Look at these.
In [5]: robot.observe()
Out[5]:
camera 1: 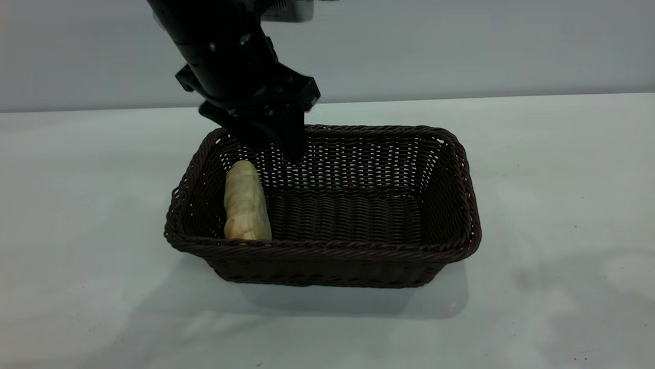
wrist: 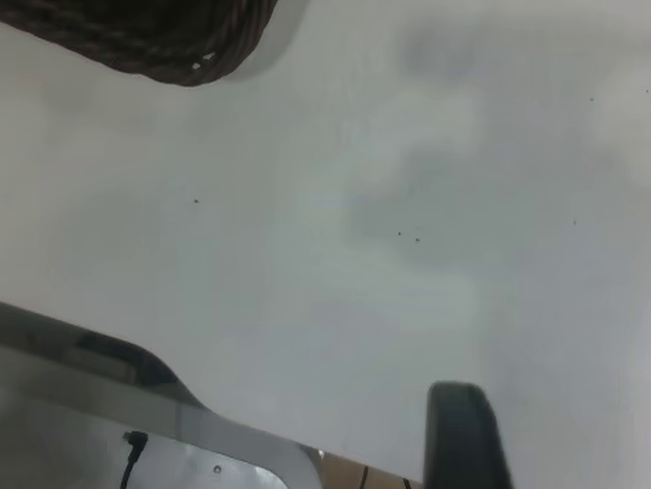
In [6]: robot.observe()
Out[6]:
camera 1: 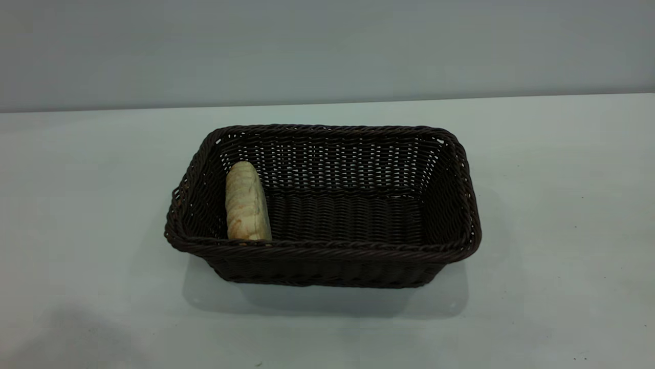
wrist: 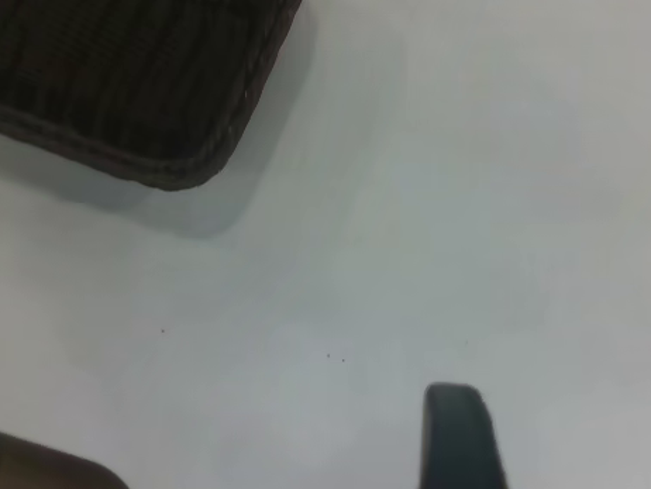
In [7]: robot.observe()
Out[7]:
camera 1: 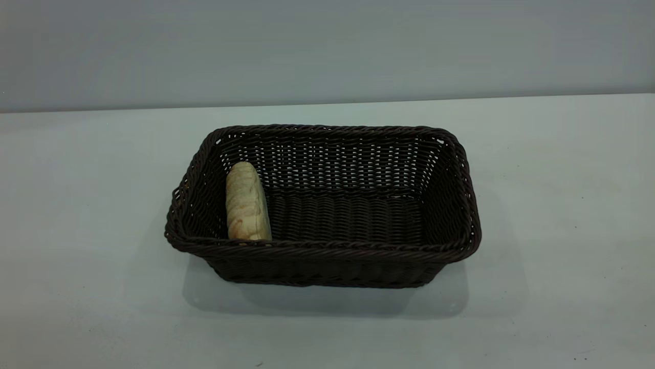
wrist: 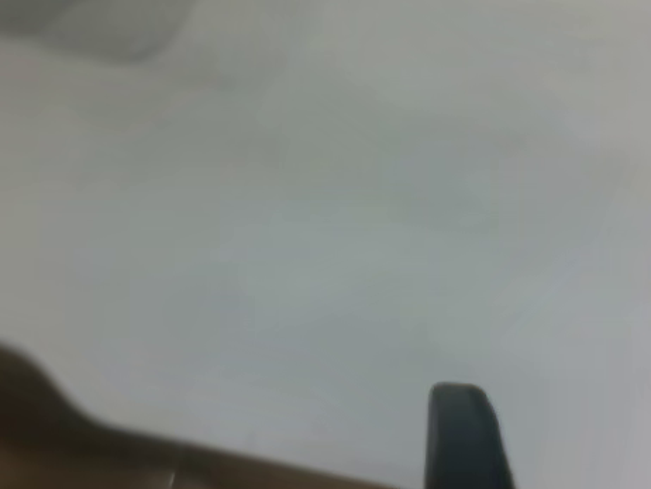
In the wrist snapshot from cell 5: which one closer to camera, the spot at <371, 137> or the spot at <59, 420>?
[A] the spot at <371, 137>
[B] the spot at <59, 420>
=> A
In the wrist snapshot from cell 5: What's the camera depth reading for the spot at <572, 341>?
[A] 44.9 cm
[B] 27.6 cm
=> A
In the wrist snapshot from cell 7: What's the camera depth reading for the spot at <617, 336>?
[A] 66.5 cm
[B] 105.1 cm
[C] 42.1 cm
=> C
